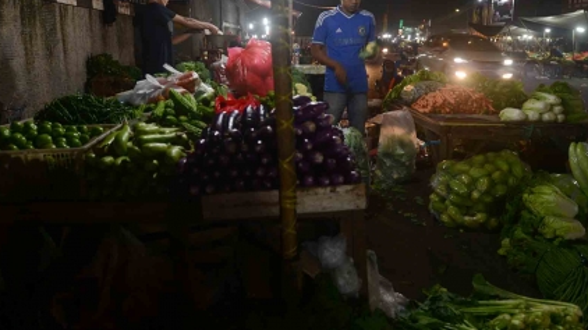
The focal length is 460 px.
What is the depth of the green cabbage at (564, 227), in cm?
358.8
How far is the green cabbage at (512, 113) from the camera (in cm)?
596.9
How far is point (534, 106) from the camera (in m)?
5.973
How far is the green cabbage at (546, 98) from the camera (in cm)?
603.1
